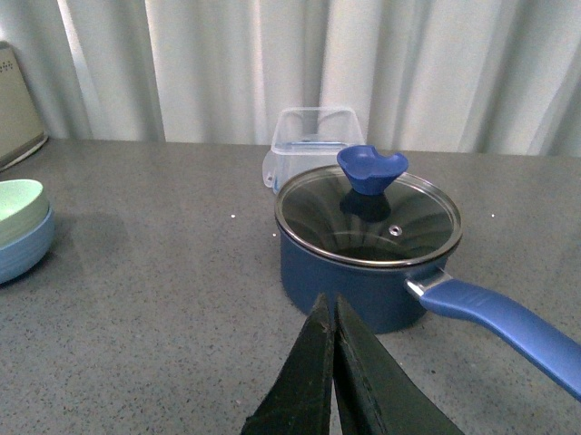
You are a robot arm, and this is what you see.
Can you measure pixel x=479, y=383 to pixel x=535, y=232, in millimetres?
271mm
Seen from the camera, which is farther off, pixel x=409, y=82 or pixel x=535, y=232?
Pixel x=409, y=82
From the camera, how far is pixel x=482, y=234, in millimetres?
460mm
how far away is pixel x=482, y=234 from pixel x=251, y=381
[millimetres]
346mm
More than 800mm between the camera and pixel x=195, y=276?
No
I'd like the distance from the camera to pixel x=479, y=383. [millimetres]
283mm
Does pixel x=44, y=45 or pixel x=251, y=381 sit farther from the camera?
Pixel x=44, y=45
